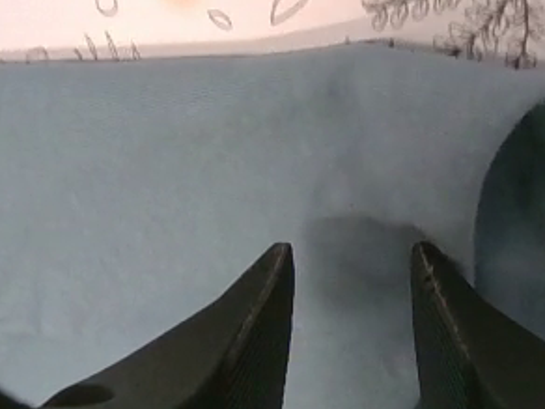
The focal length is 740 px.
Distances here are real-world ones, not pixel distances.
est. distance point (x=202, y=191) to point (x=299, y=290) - 33 mm
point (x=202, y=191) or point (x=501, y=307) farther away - point (x=202, y=191)
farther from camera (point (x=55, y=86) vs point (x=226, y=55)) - point (x=55, y=86)
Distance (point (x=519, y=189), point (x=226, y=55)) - 69 mm
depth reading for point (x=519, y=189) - 134 mm
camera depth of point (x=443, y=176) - 138 mm
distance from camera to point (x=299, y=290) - 172 mm
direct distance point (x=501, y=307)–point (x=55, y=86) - 125 mm
